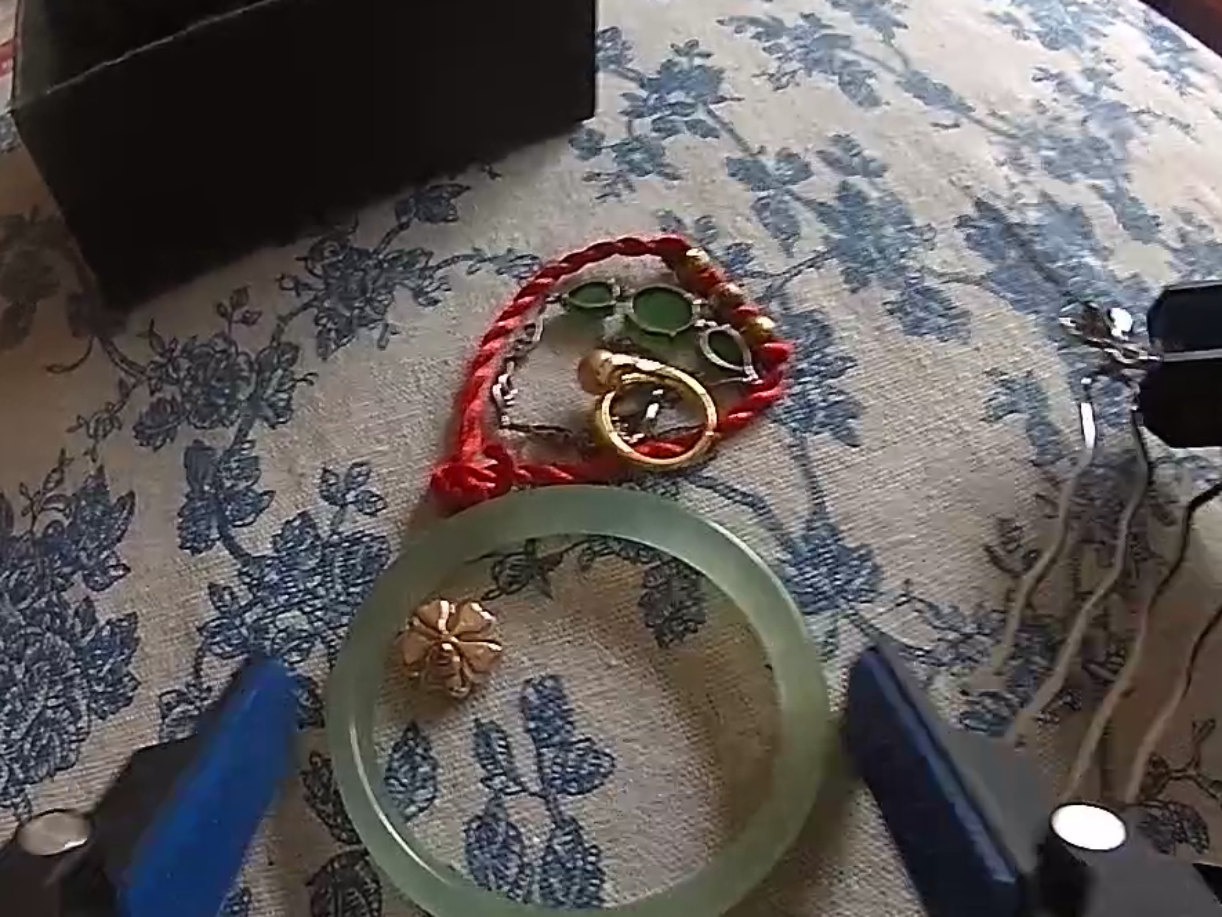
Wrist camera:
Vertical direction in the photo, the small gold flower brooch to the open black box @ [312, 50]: up.
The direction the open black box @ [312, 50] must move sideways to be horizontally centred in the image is right.
